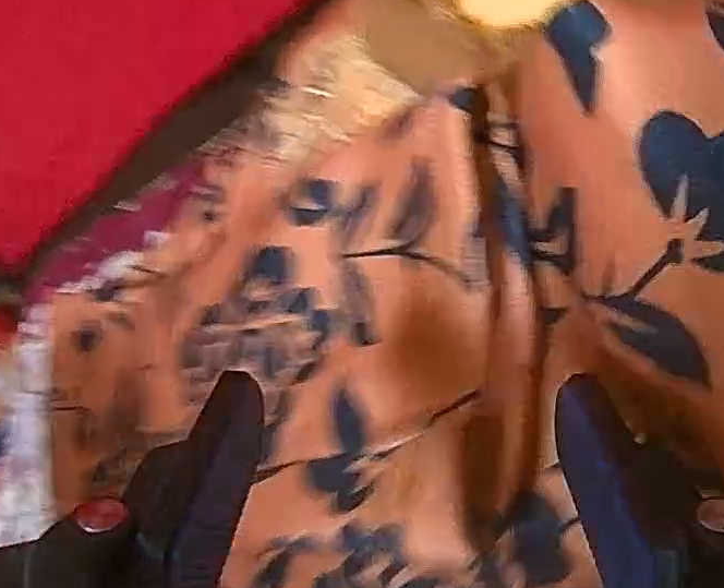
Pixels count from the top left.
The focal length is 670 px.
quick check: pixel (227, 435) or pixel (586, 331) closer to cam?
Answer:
Pixel (227, 435)
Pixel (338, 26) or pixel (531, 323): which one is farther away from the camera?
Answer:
Pixel (338, 26)
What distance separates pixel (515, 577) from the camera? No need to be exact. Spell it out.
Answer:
Fifteen centimetres
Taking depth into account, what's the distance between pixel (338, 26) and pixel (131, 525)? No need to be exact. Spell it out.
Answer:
Twenty-three centimetres
